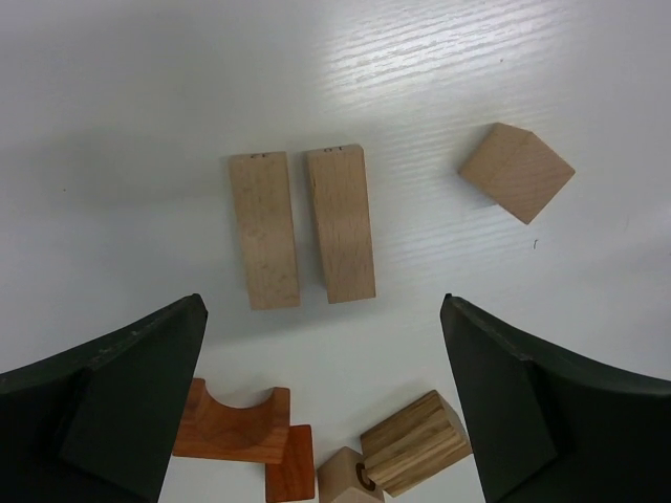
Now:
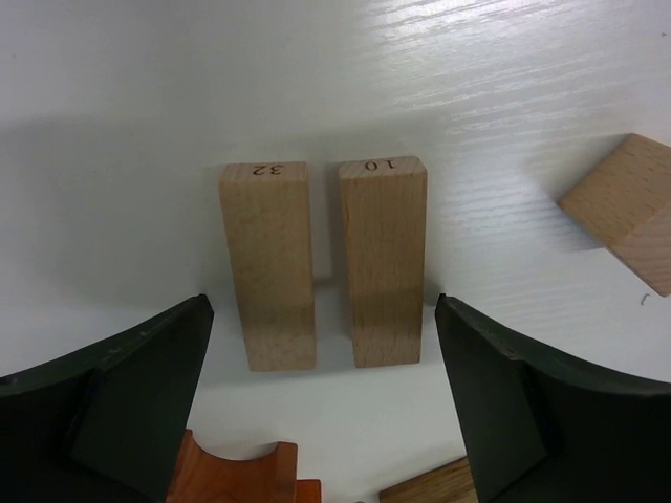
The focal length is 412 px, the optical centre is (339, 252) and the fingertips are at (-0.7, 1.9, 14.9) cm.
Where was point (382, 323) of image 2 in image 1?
[345, 264]
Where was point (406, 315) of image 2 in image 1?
[361, 257]
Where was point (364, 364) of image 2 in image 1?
[335, 300]
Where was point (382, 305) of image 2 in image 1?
[343, 250]
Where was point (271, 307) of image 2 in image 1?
[264, 254]
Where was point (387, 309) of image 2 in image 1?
[347, 253]
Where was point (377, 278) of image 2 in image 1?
[338, 227]
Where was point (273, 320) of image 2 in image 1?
[266, 264]
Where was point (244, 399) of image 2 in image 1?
[246, 348]
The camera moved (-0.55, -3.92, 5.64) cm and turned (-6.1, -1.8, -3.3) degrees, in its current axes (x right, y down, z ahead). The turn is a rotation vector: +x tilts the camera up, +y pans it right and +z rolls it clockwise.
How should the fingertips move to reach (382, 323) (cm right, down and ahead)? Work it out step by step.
Same point in image 1: (345, 264)
Lens distortion: small
Corrected for the turn = (345, 264) rotated by (6.1, 1.8, 3.3) degrees = (359, 221)
Parallax in y = 221 - 323 = -102 px
Pixels from centre = 221 - 252 = -31 px
Depth = (focal length * move down - pixels from centre * move ahead) / parallax = (412 * (-3.92) - (-31) * 5.64) / (-102) = (-1615.04 - (-174.84)) / (-102) = -1440.2 / (-102) = 14.1 cm
Right of the camera = (x - centre x) * depth / focal length = (382 - 339) * 14.1 / 412 = 1.5 cm
Down from the camera = (y - centre y) * depth / focal length = (323 - 252) * 14.1 / 412 = 2.4 cm
From the fingertips = (right, down, depth) - fingertips = (1.5, 2.4, 14.1) - (-0.7, 1.9, 14.9) = (2.2, 0.5, -0.8) cm
Is that point where the fingertips would close? maybe
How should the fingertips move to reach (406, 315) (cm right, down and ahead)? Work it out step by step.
Same point in image 1: (361, 257)
Lens distortion: small
Corrected for the turn = (361, 257) rotated by (6.1, 1.8, 3.3) degrees = (375, 215)
Parallax in y = 215 - 315 = -100 px
Pixels from centre = 215 - 252 = -37 px
Depth = (focal length * move down - pixels from centre * move ahead) / parallax = (412 * (-3.92) - (-37) * 5.64) / (-100) = (-1615.04 - (-208.68)) / (-100) = -1406.36 / (-100) = 14.1 cm
Right of the camera = (x - centre x) * depth / focal length = (406 - 339) * 14.1 / 412 = 2.3 cm
Down from the camera = (y - centre y) * depth / focal length = (315 - 252) * 14.1 / 412 = 2.2 cm
From the fingertips = (right, down, depth) - fingertips = (2.3, 2.2, 14.1) - (-0.7, 1.9, 14.9) = (3.0, 0.3, -0.8) cm
Is that point where the fingertips would close? maybe
